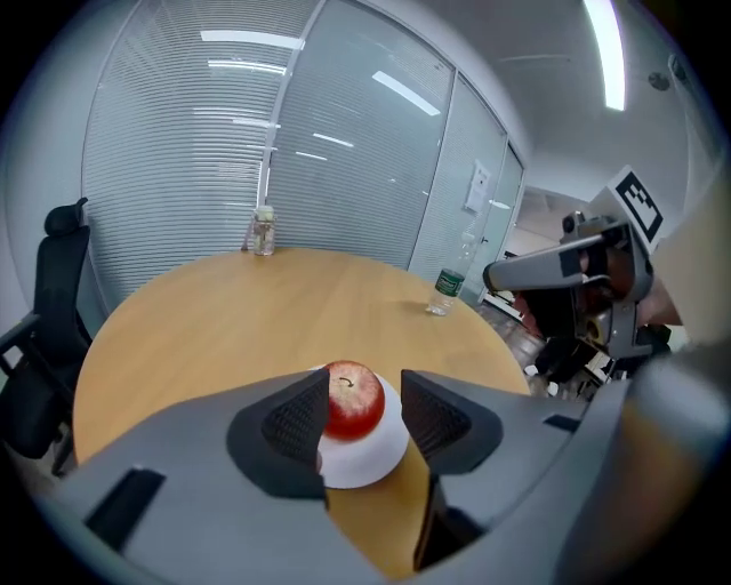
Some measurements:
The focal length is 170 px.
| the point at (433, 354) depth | 0.298 m. |
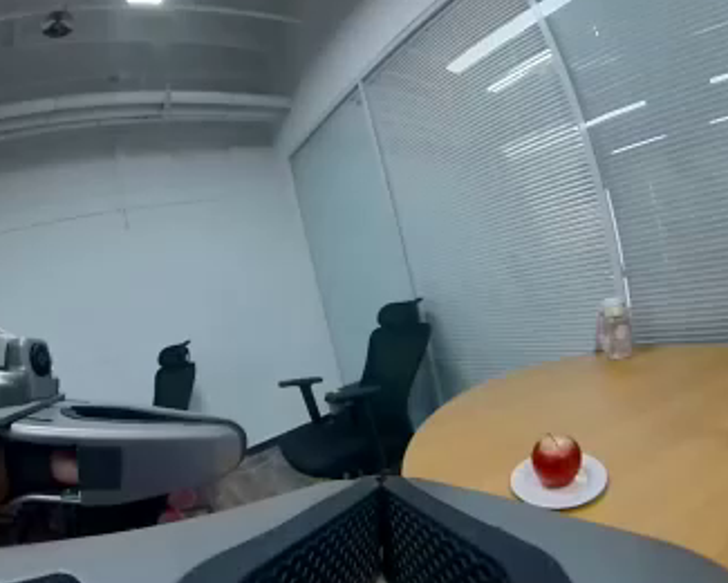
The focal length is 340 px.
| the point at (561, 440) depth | 0.429 m. |
